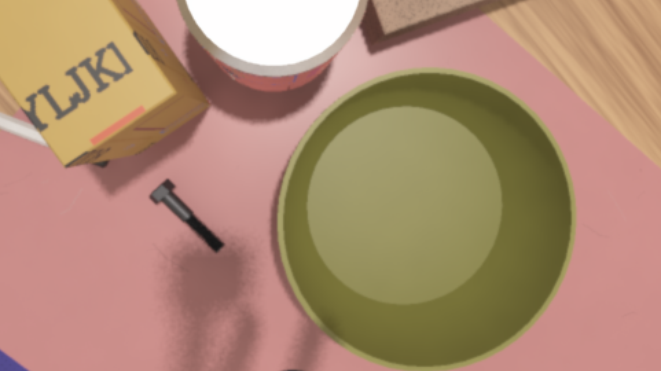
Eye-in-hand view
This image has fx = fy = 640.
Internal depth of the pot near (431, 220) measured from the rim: 2.2 inches
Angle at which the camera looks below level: 83°
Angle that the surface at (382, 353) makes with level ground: 86°
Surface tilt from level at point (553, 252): 85°
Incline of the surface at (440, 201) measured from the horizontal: 0°
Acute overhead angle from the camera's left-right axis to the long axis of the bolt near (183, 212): 46°
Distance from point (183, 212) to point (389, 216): 4.3 inches
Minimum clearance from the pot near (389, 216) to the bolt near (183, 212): 1.5 inches
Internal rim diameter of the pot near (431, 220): 5.4 inches
